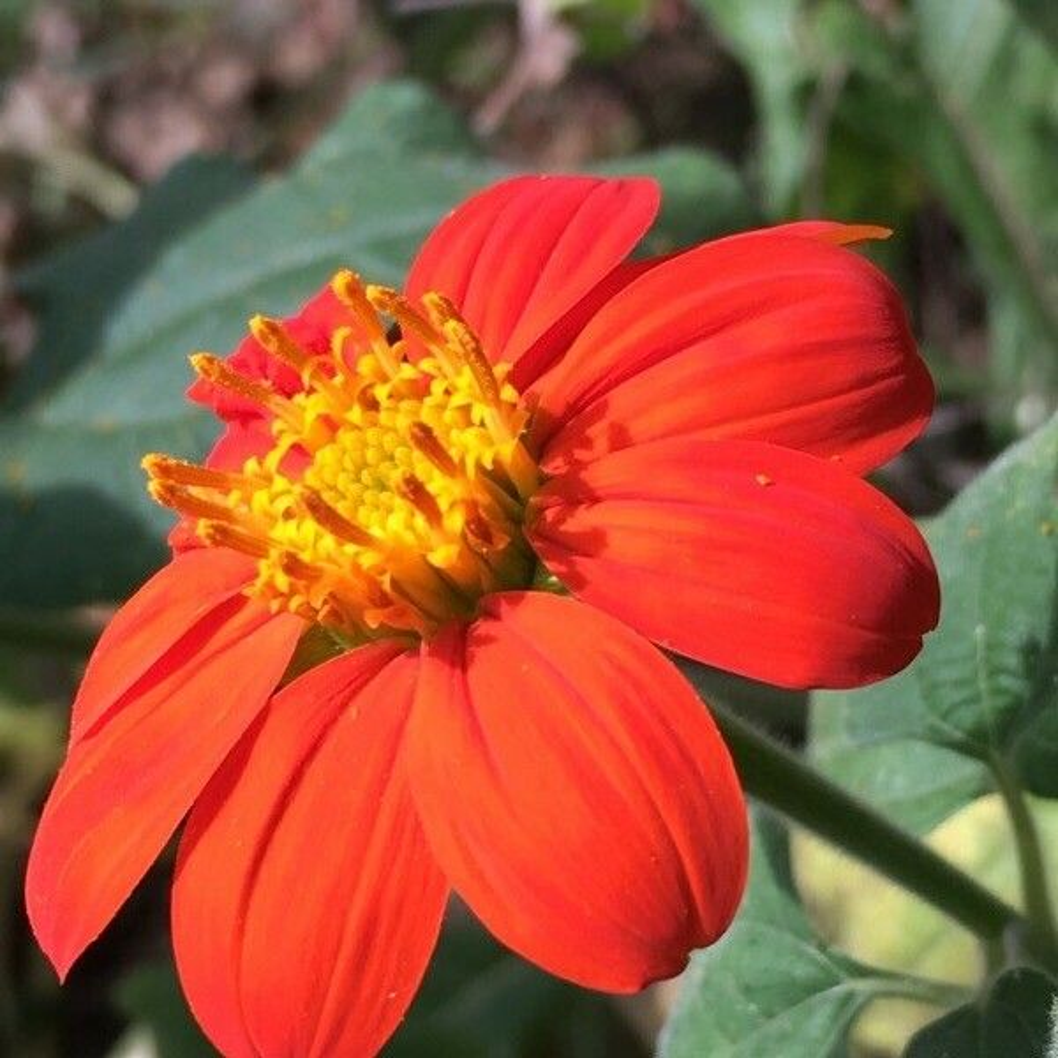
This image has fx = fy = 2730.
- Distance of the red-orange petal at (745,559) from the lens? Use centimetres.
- approximately 15.8 cm
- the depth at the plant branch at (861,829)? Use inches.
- approximately 7.0 in
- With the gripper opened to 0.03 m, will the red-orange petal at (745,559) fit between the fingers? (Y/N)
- Y
